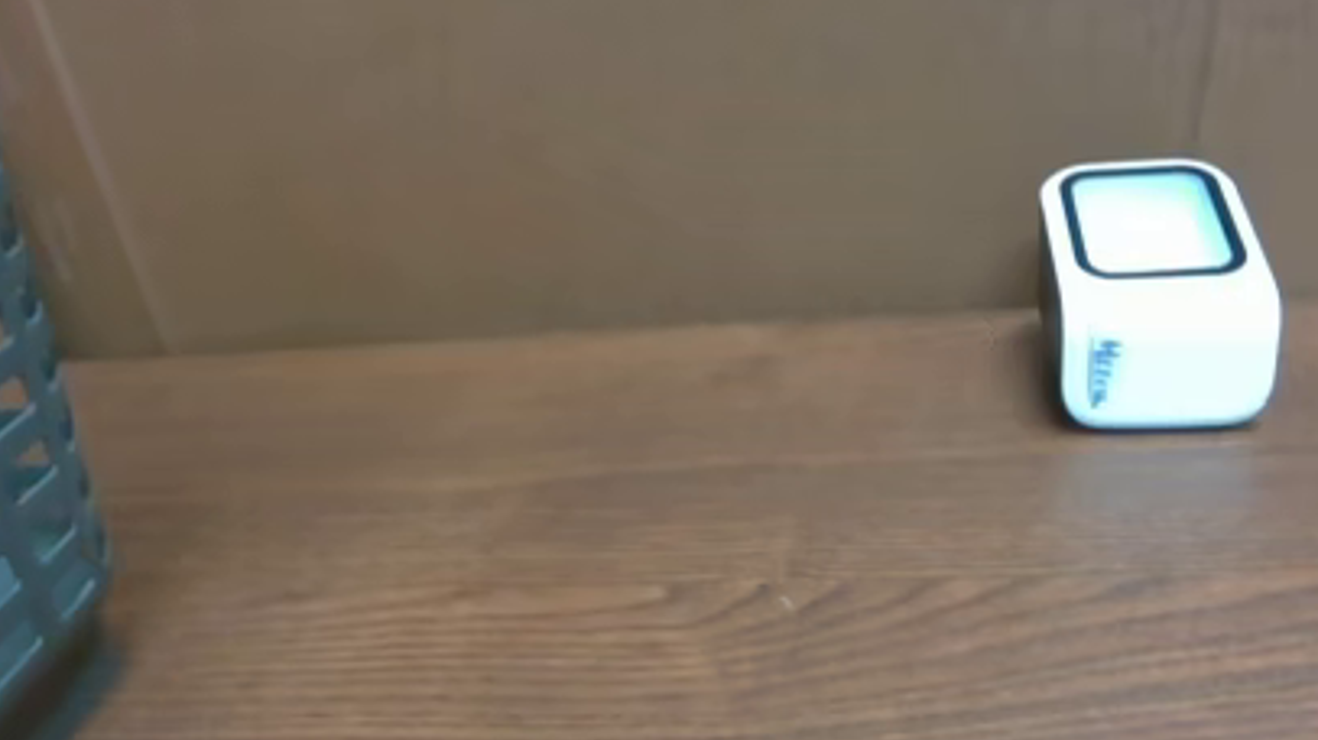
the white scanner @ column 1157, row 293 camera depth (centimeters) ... 45
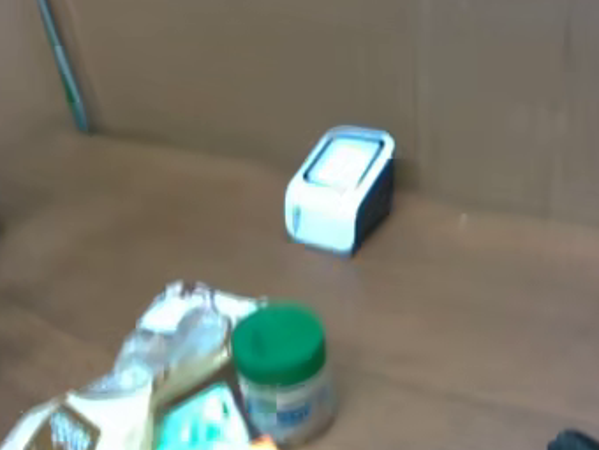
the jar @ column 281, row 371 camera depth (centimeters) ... 38
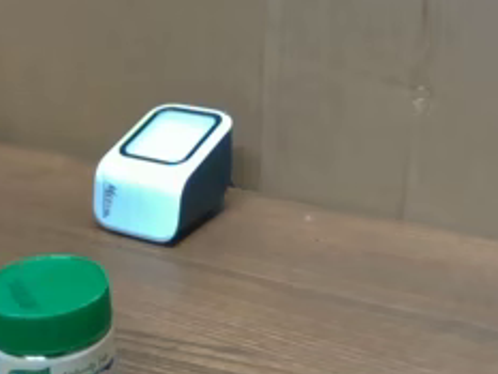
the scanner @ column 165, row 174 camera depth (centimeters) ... 58
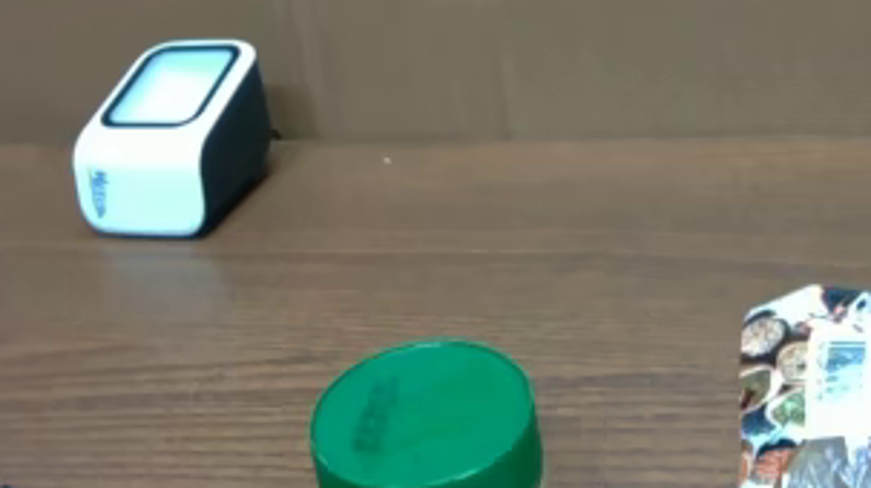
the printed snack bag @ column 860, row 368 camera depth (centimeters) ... 27
